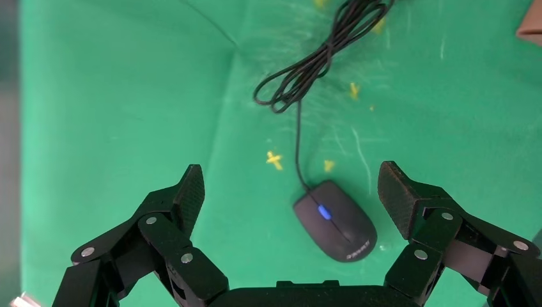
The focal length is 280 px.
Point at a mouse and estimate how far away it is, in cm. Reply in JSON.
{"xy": [337, 224], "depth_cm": 29.5}
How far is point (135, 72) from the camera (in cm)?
22.6
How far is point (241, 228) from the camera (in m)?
0.299
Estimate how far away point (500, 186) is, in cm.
33.3
